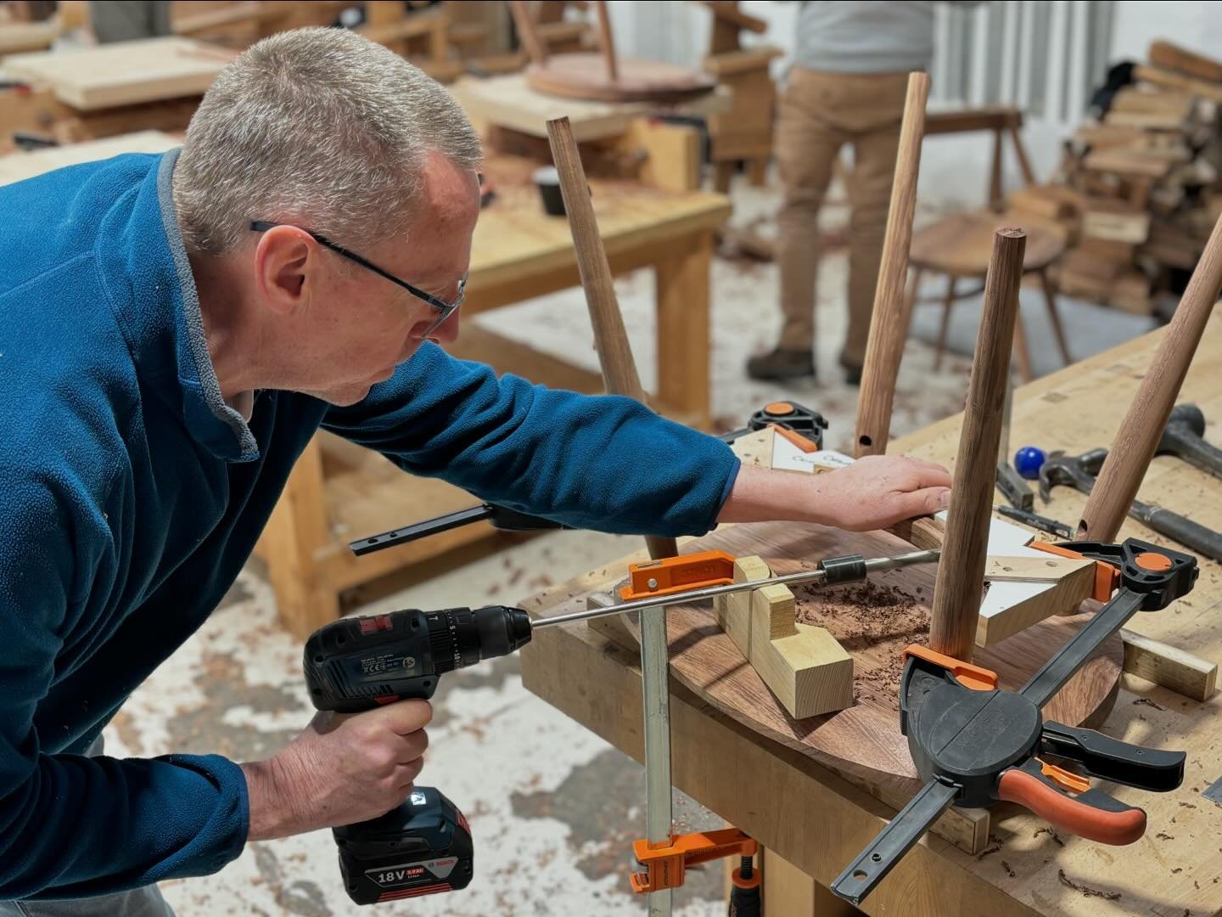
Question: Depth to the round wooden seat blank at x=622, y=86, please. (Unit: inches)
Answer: 137.4in

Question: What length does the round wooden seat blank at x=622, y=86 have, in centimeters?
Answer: 35.0cm

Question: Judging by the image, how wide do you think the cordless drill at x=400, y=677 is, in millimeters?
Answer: 180mm

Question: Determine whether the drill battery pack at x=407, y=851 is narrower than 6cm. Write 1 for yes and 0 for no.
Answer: 0

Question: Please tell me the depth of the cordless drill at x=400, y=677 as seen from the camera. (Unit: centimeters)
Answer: 155.6cm

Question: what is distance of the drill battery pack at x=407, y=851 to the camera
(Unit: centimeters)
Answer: 165.2cm

